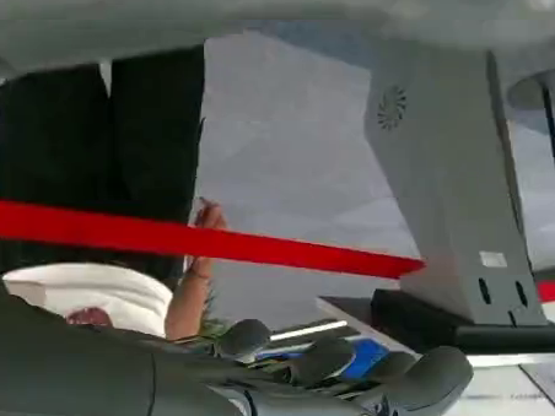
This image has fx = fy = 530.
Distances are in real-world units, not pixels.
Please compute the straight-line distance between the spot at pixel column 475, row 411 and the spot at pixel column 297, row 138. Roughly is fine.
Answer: About 4.2m apart.
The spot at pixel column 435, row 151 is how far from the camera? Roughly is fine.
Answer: 1.0m.
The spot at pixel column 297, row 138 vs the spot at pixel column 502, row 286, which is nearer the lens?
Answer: Should be the spot at pixel column 502, row 286.
